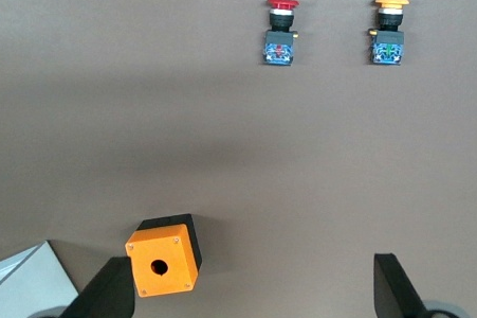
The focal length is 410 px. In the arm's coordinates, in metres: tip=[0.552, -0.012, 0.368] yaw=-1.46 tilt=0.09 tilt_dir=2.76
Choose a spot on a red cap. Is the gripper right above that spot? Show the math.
Red cap: at (286, 4)
Going straight down, the gripper lands at: (281, 103)
Gap right in the picture ≈ 0.008 m
Gap up in the picture ≈ 0.121 m
Picture right, in the arm's axes = (cos(yaw), sin(yaw)) = (cos(-1.46), sin(-1.46)) = (0.111, -0.994)
Picture up, in the arm's axes = (-sin(yaw), cos(yaw)) = (0.994, 0.111)
Move = gap right × picture right + gap up × picture up = 0.008 × (0.111, -0.994) + 0.121 × (0.994, 0.111) = (0.121, 0.005) m
Goal = tip + move = (0.552, -0.012) + (0.121, 0.005) = (0.673, -0.007) m
Length of the move = √(0.121² + 0.005²) = 0.121 m
Lined up (within 0.02 m)? 0.121 ≥ 0.02, so no
